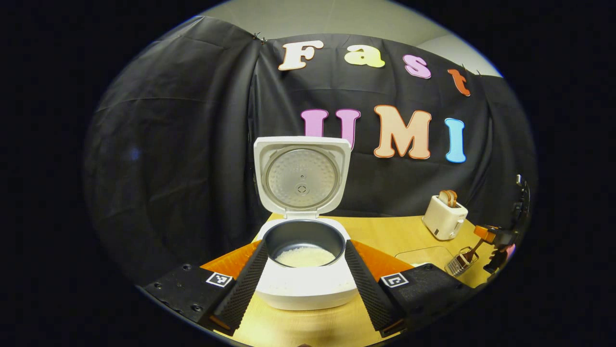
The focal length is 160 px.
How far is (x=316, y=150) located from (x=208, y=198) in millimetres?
515

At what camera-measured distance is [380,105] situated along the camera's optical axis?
608 millimetres

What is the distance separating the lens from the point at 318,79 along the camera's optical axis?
66.9cm

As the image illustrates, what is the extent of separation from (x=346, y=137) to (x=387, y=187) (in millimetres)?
359

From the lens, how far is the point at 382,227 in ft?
1.94

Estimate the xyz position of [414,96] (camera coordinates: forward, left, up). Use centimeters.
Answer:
(54.0, -54.7, 45.9)

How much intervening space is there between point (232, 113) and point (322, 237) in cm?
69.8

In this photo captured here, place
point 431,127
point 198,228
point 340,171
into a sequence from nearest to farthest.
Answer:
point 340,171 < point 198,228 < point 431,127

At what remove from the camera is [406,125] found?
1.972ft

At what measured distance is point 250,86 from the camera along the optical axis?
671mm

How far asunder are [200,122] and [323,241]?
0.65m

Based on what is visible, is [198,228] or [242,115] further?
[242,115]

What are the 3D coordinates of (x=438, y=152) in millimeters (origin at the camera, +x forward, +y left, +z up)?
(588, -699, 141)

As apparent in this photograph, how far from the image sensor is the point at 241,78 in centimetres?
59.8

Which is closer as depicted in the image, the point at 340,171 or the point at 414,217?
the point at 340,171

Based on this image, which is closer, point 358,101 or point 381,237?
point 381,237

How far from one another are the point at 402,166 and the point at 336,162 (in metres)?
0.51

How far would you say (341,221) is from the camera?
2.209 feet

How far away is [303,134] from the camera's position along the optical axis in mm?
764

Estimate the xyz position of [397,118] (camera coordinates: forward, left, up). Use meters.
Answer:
(0.604, -0.433, 0.309)

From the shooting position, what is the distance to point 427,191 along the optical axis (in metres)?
0.66

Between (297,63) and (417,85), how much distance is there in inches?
27.18

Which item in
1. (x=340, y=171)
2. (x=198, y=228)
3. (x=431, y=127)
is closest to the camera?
(x=340, y=171)
